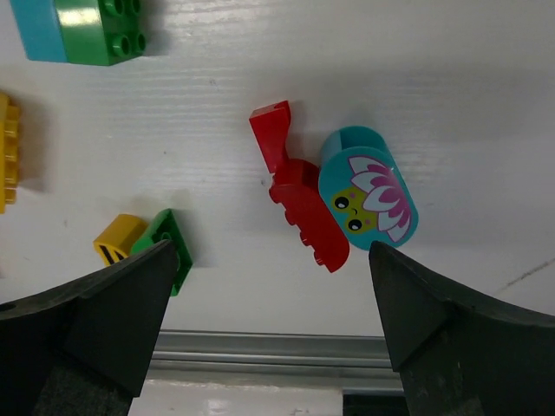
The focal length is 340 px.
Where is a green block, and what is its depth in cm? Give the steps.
Pixel: (101, 30)
Endpoints: (62, 32), (141, 32)
Apparent size = 141 − 62 = 79 px
Physical size ≈ 3.3 cm
Distance from the camera = focal length × physical size / apparent size = 340 × 3.3 / 79 = 14.2 cm
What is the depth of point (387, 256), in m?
0.125
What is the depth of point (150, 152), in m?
0.201
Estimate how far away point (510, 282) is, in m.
0.227
